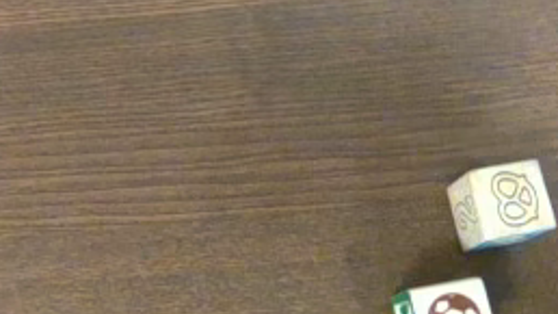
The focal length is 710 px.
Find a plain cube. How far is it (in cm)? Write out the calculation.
Pixel: (500, 200)
Edges: (492, 167), (510, 243)
Size in the image = √((510 - 492)² + (243 - 167)²) = 78 px
Real size ≈ 3.2 cm
Depth = focal length × real size / size in the image = 710 × 3.2 / 78 = 29.1 cm
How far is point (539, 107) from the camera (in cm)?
33.0
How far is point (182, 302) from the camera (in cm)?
31.7
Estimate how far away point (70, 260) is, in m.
0.323
